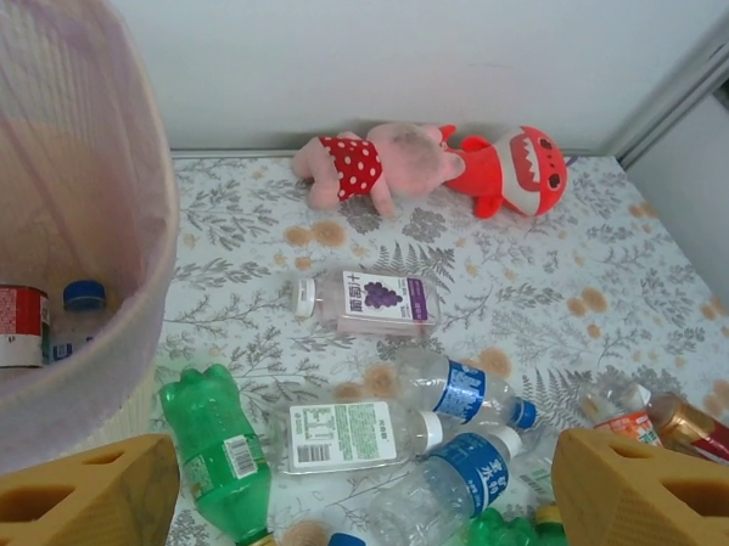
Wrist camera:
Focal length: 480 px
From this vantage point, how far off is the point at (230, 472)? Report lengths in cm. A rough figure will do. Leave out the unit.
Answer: 36
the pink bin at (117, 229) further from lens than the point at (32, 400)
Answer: yep
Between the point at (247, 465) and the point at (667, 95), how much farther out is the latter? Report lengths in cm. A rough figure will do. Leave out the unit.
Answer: 49
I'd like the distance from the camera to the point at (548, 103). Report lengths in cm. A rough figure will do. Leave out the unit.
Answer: 80
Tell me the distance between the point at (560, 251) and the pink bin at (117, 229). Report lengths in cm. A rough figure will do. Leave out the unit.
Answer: 59
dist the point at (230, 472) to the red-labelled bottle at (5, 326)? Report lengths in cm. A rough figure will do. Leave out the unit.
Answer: 20
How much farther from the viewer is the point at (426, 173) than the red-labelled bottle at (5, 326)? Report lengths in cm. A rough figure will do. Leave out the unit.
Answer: 26
